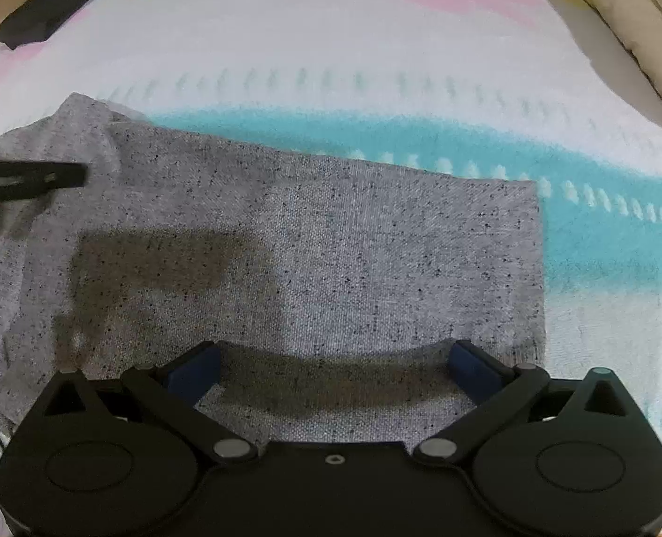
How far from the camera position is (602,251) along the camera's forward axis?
6.35 inches

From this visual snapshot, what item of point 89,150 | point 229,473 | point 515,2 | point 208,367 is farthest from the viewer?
point 515,2

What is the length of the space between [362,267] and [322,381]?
49mm

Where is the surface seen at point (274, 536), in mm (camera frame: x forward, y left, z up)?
(38, 8, -38)

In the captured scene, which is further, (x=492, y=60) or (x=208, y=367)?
(x=492, y=60)

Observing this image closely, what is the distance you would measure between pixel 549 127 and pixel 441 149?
97 millimetres

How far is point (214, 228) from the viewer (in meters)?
0.144

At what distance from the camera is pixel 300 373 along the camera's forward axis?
13.7 cm

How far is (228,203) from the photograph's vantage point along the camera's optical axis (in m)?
0.147

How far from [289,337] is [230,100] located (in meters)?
0.163

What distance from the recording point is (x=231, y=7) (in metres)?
0.263

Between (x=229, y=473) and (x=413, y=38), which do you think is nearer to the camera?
(x=229, y=473)

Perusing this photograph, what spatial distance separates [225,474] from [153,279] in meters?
0.109

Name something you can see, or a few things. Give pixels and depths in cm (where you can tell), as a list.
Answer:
- dark folded garment [58, 3]
- grey speckled fabric pants [313, 249]: 14.1 cm

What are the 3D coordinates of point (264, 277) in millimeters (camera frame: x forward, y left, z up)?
(141, 27, -4)

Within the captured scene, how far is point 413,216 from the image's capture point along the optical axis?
0.144 meters

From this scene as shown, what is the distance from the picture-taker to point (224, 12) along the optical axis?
0.851ft

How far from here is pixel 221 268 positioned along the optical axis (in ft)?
0.454
